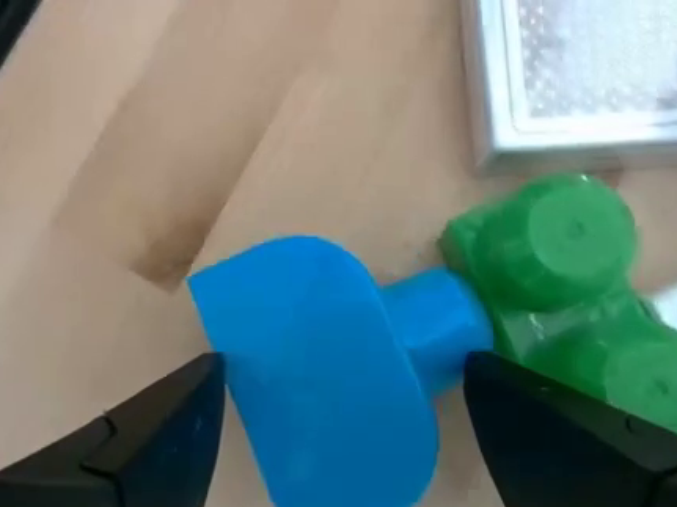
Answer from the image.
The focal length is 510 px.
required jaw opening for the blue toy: 5.7cm.
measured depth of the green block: 10.0cm.
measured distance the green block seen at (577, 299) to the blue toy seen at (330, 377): 5.2cm.
